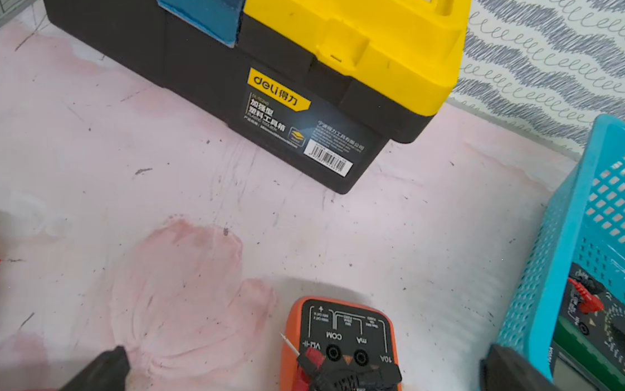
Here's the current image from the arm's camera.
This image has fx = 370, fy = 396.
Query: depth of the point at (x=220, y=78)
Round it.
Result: approximately 12 in
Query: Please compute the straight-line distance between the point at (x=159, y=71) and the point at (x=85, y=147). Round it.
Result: approximately 3 in
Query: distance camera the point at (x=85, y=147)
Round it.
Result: approximately 12 in
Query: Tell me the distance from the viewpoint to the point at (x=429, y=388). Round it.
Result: approximately 12 in
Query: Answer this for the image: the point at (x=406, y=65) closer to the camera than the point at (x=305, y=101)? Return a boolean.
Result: true
